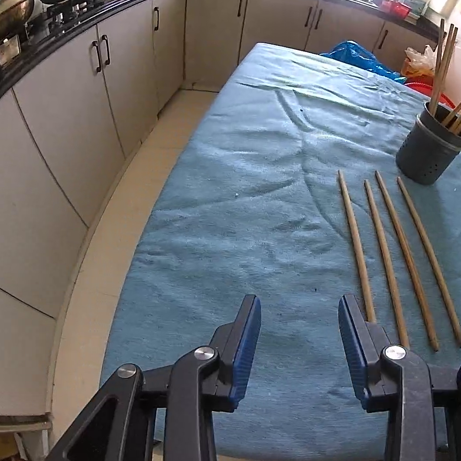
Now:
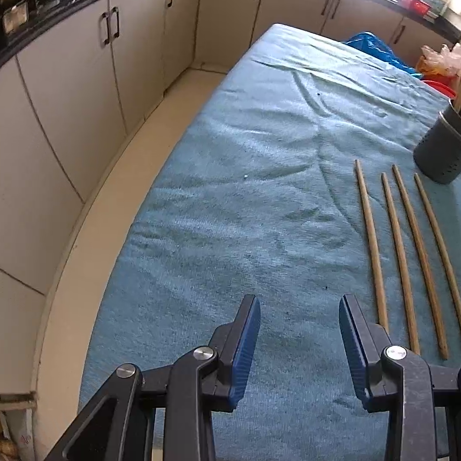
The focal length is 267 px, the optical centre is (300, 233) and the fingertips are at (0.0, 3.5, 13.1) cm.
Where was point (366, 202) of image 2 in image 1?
[349, 209]
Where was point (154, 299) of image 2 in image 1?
[160, 308]
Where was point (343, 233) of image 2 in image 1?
[329, 239]
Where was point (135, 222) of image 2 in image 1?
[140, 242]
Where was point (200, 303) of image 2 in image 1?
[202, 310]
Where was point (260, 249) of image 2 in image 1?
[253, 259]
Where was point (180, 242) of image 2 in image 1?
[181, 257]
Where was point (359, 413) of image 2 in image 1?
[353, 403]
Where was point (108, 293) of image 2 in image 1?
[119, 306]
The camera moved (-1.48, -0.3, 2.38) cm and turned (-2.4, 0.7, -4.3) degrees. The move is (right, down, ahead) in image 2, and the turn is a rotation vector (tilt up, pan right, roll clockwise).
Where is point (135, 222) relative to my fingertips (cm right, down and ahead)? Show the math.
In image 1: (140, 242)
Lens distortion: too large to triangulate
Depth by eye ≈ 19.2 cm
Right of the camera ≈ -13.7 cm
Down from the camera ≈ -0.9 cm
Offset = (right, down, depth) − fingertips = (-13.7, -0.9, 19.2) − (0.0, 3.5, 13.1) = (-13.7, -4.4, 6.1) cm
Would closing now pinch that exact spot? no
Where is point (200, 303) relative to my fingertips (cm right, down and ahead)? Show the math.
In image 1: (202, 310)
Lens distortion: significant, but it mostly cancels in the depth
Corrected for the turn = (202, 310) rotated by (2.4, -0.7, 4.3) degrees = (194, 291)
Parallax in y = 291 − 303 = -12 px
Pixels from centre = 291 − 233 = 58 px
Depth = (focal length × move down − pixels from centre × move ahead) / parallax = (267 × (-0.3) − 58 × 2.38) / (-12) = (-80.1 − 138.04) / (-12) = -218.14 / (-12) = 18.2 cm
Right of the camera ≈ -7.3 cm
Down from the camera ≈ 5.2 cm
Offset = (right, down, depth) − fingertips = (-7.3, 5.2, 18.2) − (0.0, 3.5, 13.1) = (-7.3, 1.7, 5.1) cm
Would closing now pinch that exact spot? no
